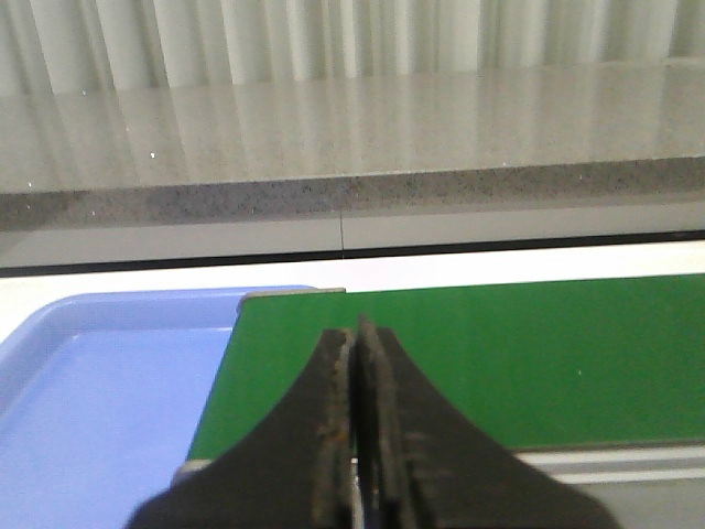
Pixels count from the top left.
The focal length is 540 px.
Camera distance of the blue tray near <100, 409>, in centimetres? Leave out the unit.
38.9
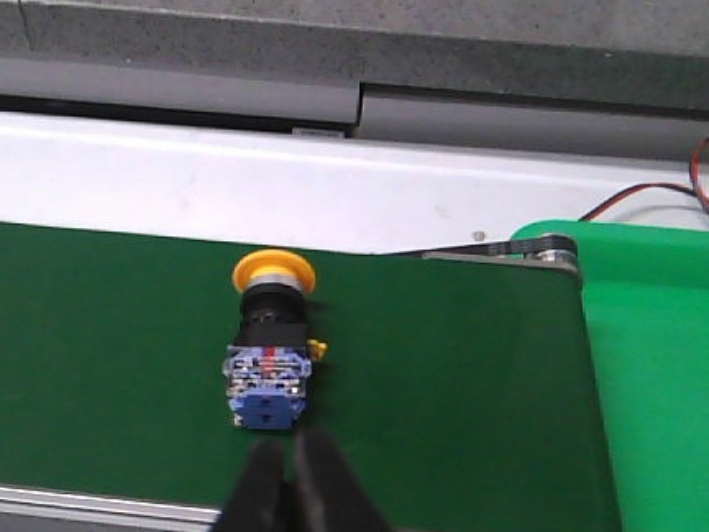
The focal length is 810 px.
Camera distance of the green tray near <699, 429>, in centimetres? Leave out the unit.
43.8
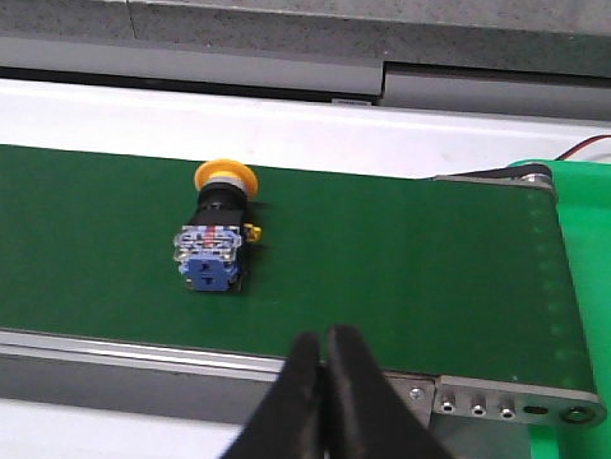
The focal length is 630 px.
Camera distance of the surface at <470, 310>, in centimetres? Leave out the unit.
34.1
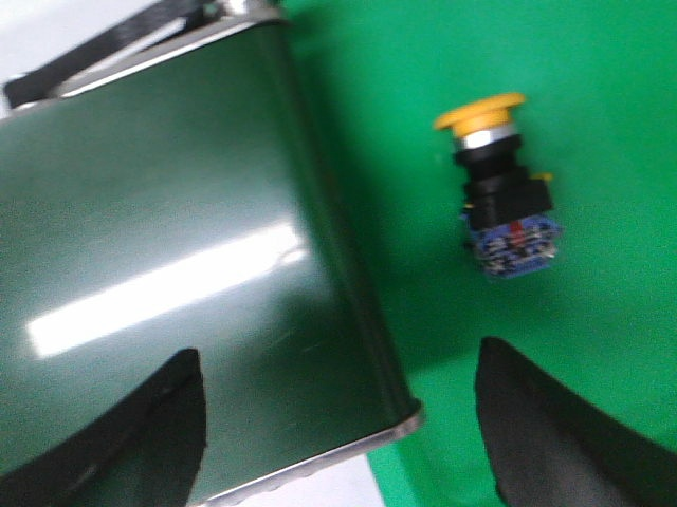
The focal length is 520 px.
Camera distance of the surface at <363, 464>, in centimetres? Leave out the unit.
25.3
